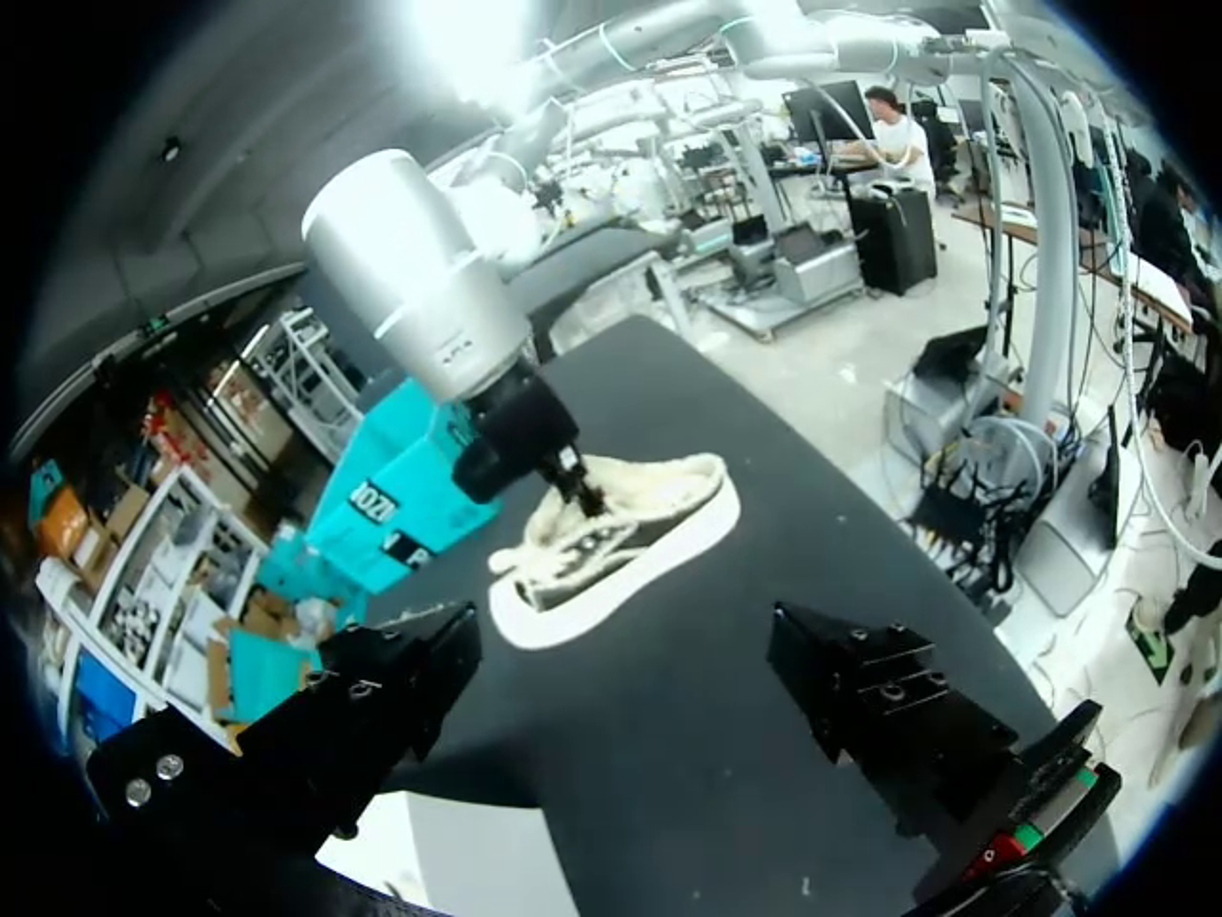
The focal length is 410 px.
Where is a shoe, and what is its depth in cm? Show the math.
Location: (676, 516)
Edges: (491, 609), (714, 455)
Size in pixels = sqrt((714 - 491)^2 + (609 - 455)^2) = 271 px
Physical size ≈ 26.0 cm
Depth = focal length * physical size / size in pixels = 410 * 26.0 / 271 = 39.3 cm
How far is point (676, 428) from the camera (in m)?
0.51
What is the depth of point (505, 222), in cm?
28.9
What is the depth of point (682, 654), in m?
0.30
